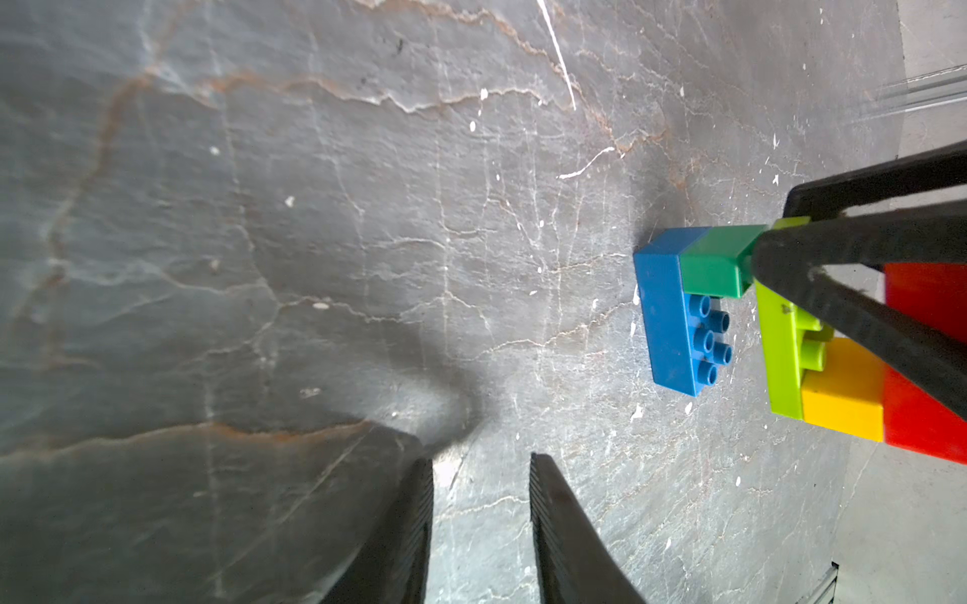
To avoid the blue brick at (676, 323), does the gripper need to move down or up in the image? down
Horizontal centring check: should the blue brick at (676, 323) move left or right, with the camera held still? left
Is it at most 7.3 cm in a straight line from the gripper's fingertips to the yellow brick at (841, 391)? Nope
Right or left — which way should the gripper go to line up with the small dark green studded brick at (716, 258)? right
